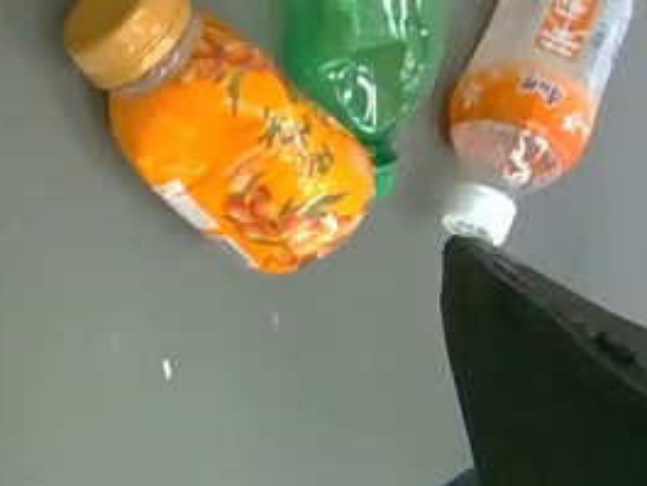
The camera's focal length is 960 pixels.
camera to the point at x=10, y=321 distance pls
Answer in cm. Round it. Roughly 31 cm.
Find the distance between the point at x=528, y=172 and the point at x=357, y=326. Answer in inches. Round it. Roughly 4 in in a straight line.
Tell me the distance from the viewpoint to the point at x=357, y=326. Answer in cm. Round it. Approximately 46 cm.
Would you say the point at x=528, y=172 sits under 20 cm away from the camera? No
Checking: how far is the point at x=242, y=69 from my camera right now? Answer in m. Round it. It's roughly 0.30 m from the lens.
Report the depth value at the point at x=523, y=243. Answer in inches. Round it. 23 in from the camera.
